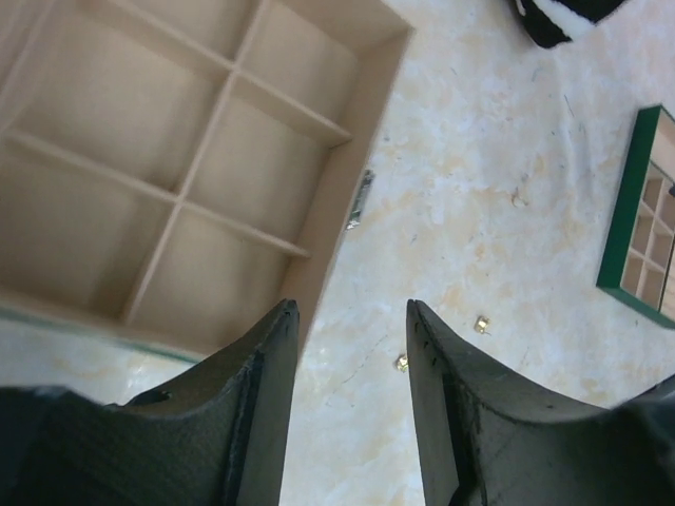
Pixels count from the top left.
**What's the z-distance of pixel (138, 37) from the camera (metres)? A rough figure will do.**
approx. 0.25 metres

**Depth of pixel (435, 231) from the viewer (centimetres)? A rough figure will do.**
approx. 36 centimetres

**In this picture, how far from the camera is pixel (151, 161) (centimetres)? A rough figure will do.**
approx. 26 centimetres

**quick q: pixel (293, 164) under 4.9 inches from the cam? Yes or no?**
no

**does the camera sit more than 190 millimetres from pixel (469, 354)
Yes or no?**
no

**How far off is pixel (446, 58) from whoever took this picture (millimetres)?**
approx. 368 millimetres

